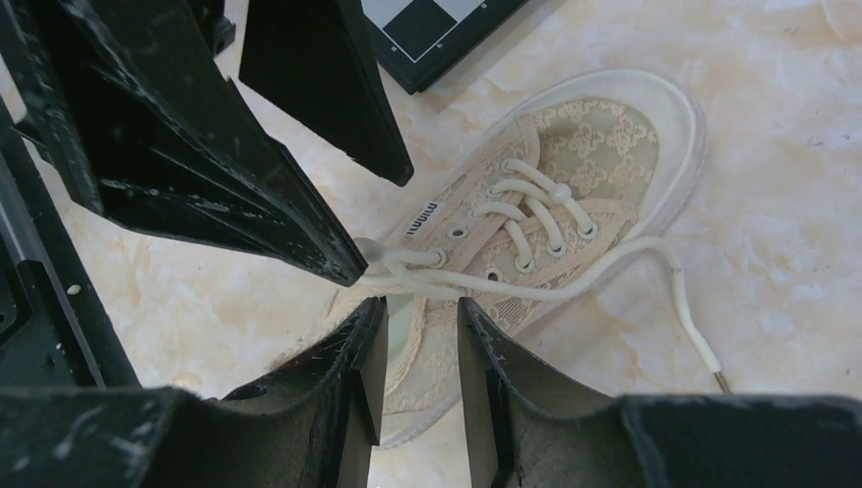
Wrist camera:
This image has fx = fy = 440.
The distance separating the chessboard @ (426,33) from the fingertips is 19.4cm.
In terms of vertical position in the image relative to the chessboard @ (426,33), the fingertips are further down.
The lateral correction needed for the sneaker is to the right.
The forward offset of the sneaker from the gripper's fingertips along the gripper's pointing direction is 6.1cm.
